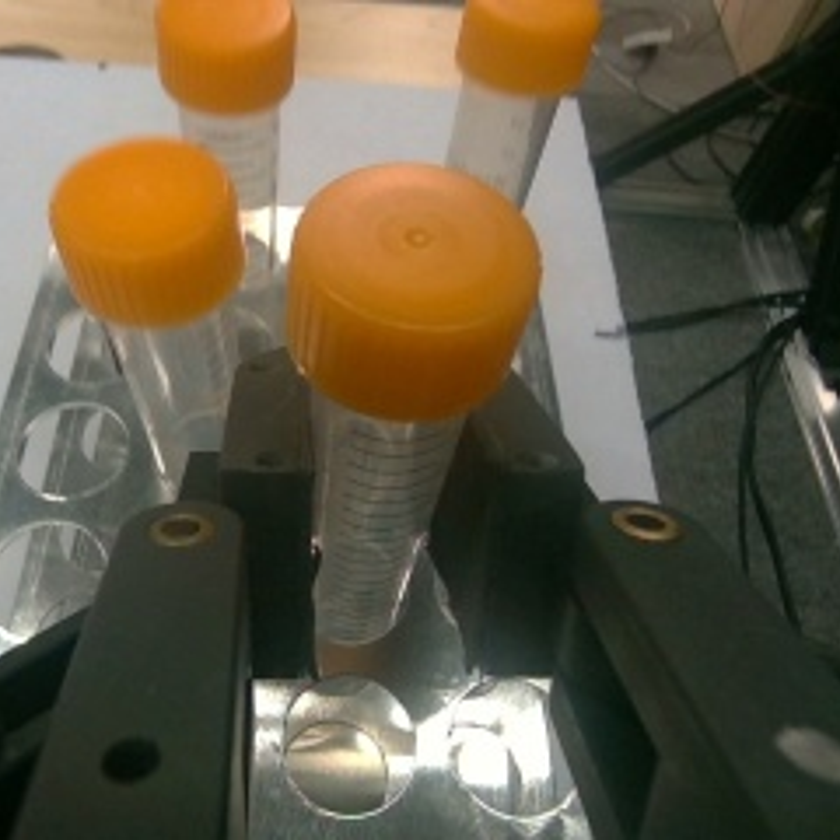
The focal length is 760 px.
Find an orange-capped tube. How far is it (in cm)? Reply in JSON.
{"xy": [141, 215], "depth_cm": 8.1}
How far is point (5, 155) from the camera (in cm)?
28.5
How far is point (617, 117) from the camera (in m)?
1.482
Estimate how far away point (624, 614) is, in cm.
6.5
